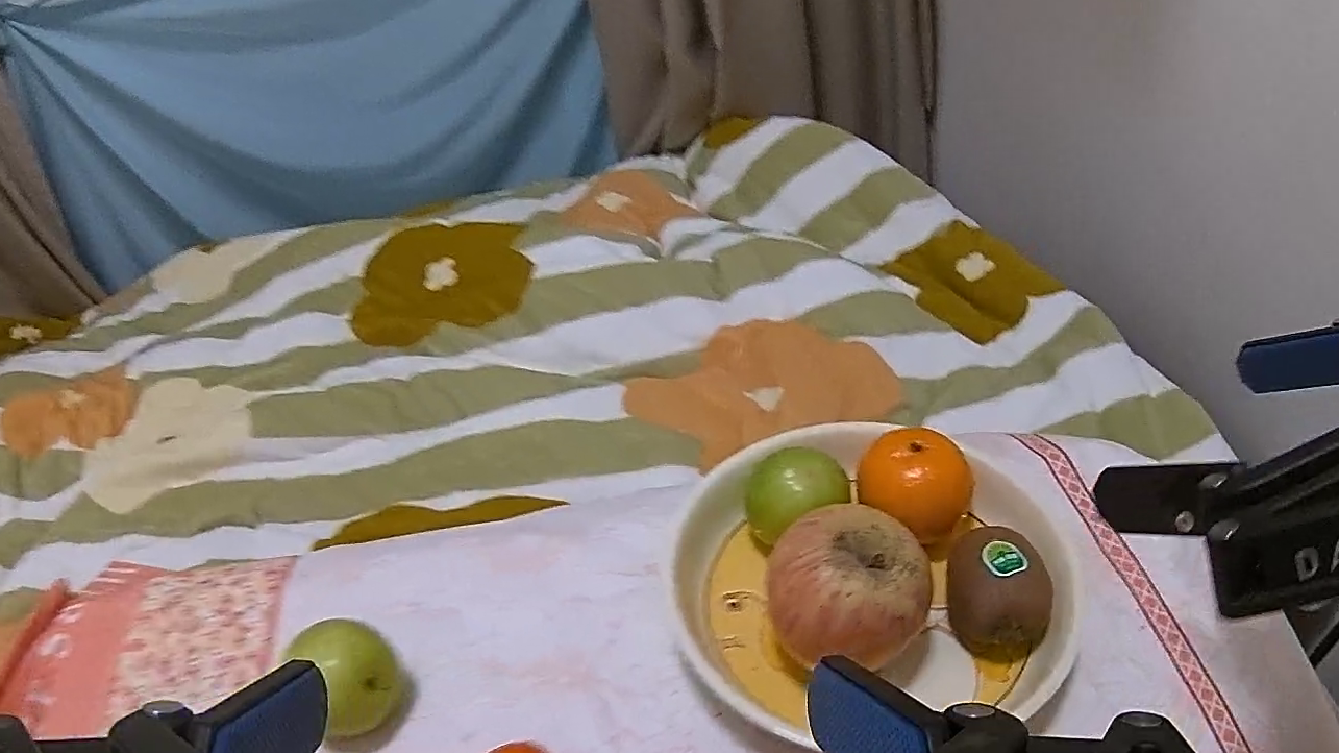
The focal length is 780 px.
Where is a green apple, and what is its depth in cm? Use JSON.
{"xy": [357, 662], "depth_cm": 33.2}
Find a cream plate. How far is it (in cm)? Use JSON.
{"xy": [931, 668], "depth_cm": 32.0}
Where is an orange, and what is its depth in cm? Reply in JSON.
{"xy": [913, 475], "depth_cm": 35.0}
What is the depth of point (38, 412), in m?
0.94
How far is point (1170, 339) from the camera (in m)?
0.85
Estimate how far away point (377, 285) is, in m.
1.04
